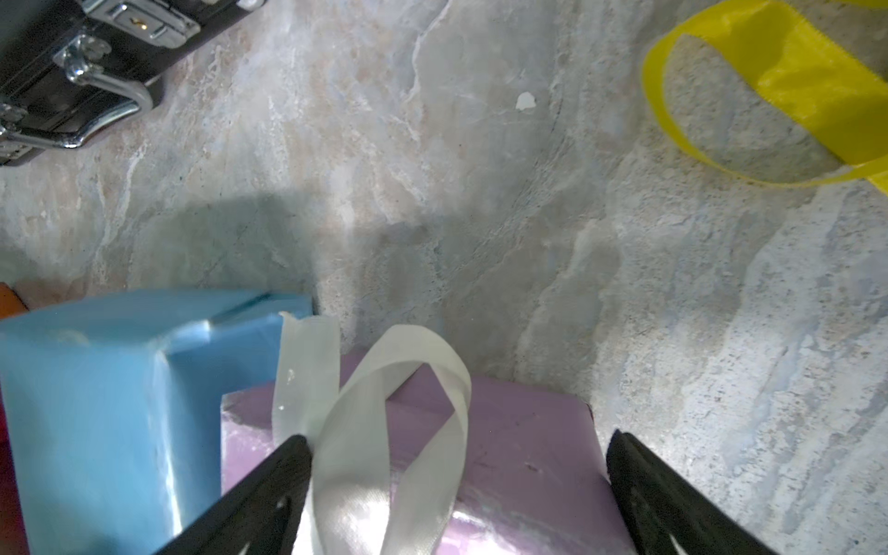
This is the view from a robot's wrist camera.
- camera range to the silvery white ribbon bow: 8.5 cm
- the yellow ribbon sideways correction: Right by 12.2 cm
- the silvery white ribbon bow sideways correction: Left by 2.8 cm
- forward fingertip travel left to the yellow ribbon: 6.8 cm
- Tool tip up/down in camera frame to the yellow ribbon: Up
